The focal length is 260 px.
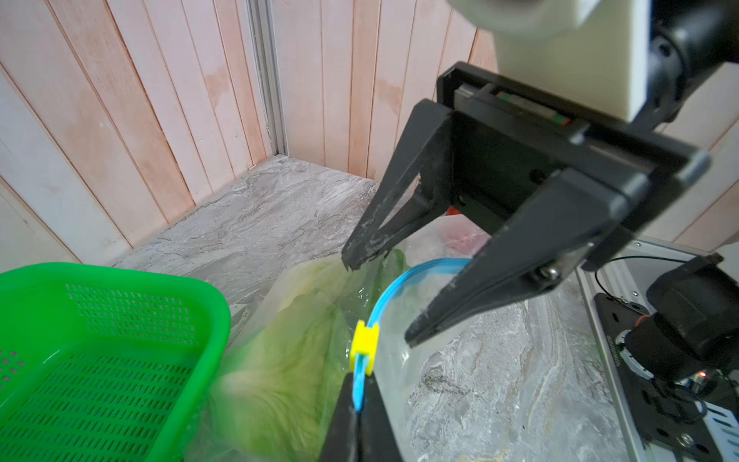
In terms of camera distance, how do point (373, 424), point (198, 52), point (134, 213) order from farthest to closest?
point (198, 52), point (134, 213), point (373, 424)

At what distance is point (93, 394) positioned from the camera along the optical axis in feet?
0.887

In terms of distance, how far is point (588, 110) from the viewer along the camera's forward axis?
0.302 ft

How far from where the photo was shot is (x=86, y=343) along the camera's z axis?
304 millimetres

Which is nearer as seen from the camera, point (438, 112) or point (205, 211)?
point (438, 112)

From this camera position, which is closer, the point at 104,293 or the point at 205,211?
the point at 104,293

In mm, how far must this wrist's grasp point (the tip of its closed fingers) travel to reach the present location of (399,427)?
228

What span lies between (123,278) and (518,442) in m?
0.442

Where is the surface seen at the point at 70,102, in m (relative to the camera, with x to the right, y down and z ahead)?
(-0.381, -0.163, 0.336)

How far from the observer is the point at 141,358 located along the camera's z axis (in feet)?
0.980

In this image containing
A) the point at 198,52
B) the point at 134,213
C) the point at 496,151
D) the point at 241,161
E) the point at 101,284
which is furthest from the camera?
the point at 241,161

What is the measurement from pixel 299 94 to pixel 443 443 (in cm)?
68.7

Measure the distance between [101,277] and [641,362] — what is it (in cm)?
62.7

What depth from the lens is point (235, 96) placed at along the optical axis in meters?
0.569

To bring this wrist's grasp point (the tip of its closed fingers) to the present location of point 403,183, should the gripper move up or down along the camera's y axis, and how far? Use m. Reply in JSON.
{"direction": "up", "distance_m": 0.073}

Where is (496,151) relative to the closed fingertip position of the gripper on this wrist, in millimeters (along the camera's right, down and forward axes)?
(57, -84, 14)

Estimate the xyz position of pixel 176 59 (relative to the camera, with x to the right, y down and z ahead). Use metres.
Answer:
(-0.318, -0.283, 0.442)

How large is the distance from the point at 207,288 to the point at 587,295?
54.8cm

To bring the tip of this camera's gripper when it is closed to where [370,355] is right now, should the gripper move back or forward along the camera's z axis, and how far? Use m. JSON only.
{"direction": "back", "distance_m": 0.018}

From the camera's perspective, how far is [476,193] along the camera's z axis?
0.135 m

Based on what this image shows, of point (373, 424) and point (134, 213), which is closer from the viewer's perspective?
point (373, 424)

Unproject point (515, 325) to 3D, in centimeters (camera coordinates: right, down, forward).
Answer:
(21.8, 12.0, 37.1)

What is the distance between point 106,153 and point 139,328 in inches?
10.33

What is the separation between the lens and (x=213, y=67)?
0.507 meters

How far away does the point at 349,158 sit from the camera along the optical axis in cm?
68.7

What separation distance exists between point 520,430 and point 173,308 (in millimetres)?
393

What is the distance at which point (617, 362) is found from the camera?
33.7cm
